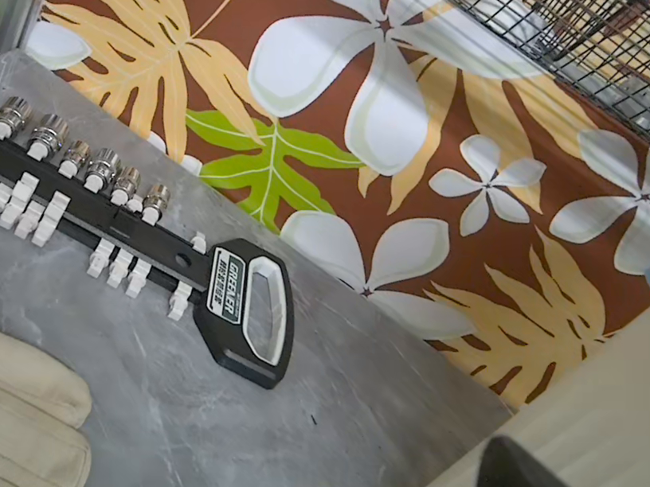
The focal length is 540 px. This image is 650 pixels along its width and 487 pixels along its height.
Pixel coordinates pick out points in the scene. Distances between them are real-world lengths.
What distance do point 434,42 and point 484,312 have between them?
0.278 metres

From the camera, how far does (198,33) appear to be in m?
0.501

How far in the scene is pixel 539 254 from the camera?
23.17 inches

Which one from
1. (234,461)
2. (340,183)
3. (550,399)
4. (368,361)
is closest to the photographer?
(550,399)

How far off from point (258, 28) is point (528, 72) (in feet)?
0.793

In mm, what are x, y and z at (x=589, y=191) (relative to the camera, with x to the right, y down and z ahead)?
(235, -50, 551)

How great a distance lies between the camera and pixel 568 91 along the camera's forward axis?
19.97 inches

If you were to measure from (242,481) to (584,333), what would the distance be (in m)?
0.415

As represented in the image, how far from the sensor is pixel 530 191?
55.6 cm

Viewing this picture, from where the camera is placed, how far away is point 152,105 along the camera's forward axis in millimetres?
543

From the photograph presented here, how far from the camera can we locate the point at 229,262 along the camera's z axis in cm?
46.2

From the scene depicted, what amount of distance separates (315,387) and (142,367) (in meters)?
0.156

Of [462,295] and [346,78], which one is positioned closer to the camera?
[346,78]

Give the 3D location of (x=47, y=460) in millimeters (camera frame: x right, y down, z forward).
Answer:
(-145, 106, 270)

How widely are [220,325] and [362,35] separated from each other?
27.6 centimetres

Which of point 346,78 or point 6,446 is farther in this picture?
point 346,78

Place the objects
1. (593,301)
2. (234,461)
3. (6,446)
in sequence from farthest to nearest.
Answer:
1. (593,301)
2. (234,461)
3. (6,446)

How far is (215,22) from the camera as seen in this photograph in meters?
0.494

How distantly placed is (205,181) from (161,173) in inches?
3.25

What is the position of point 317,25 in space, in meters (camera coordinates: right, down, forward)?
(-0.008, -0.191, 0.490)

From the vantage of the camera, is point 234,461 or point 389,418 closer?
point 234,461

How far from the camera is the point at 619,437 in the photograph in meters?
0.283

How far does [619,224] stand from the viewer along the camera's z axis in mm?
564
